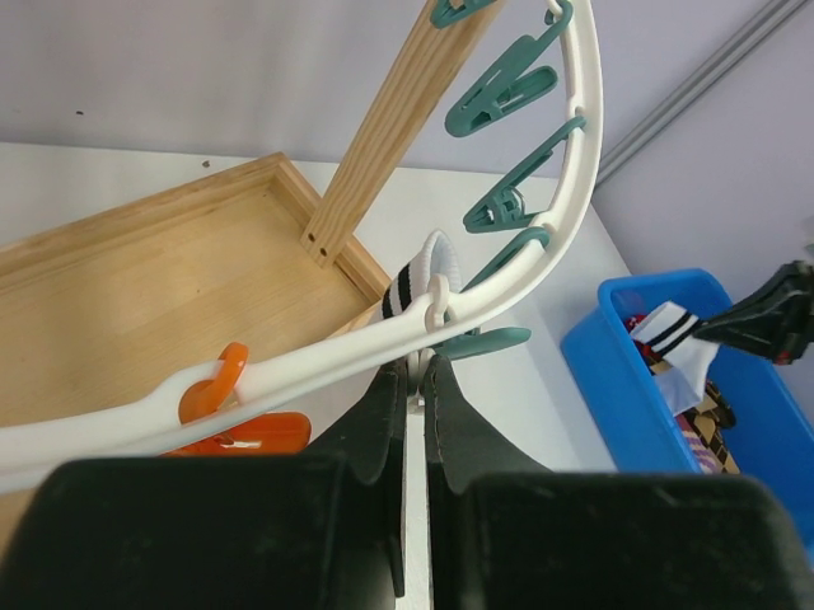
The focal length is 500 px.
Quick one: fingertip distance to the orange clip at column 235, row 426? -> 2 inches from the fingertips.
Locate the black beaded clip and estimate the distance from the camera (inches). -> I can't find the black beaded clip in this picture.
